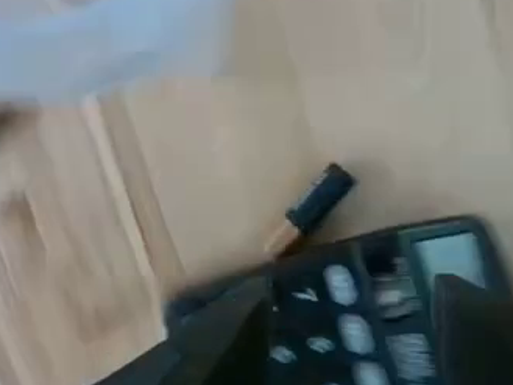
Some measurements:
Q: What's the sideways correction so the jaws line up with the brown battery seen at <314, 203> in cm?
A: left: 1.1cm
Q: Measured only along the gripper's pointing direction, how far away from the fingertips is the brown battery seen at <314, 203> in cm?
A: approx. 12.0cm
